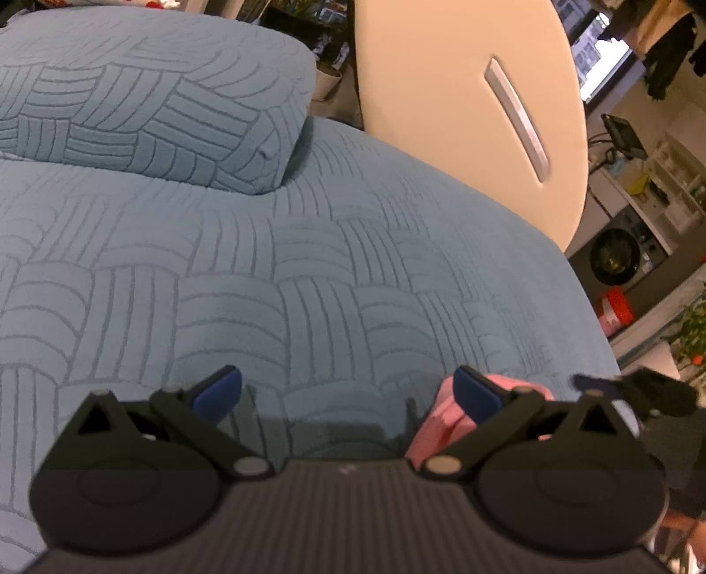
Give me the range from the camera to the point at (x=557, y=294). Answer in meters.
Depth: 0.544 m.
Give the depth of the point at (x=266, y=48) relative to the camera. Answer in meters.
Roughly 0.287 m.
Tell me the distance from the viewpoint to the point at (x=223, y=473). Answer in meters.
Its depth is about 0.059 m.
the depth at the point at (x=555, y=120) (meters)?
Looks like 0.599 m.
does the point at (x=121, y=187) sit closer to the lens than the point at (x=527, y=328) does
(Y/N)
Y
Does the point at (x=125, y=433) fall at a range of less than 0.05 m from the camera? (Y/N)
N
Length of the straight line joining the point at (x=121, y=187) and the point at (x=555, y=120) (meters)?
That's roughly 0.876 m.
